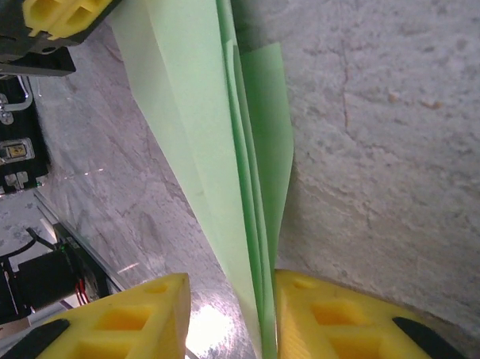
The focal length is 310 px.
[request] Along the gripper's forward direction, how far do the fingertips have left to the black case at pixel (29, 170)? Roughly is fine.
[reply] 278 millimeters.
[request] In its own camera frame, must the tool tip rise or drop to point straight at the paper at pixel (174, 28)?
[reply] Up.
[request] Along the approach axis only, how far from the fingertips to the paper at pixel (174, 28)? Roughly is fine.
[reply] 42 millimeters.
[request] In order to align with the black case at pixel (29, 170), should the arm translate left or right?
[reply] Left.
[request] Tell me the sideways offset of the paper at pixel (174, 28) relative to the end effector. Roughly is fine.
[reply] Left: 18 millimeters.
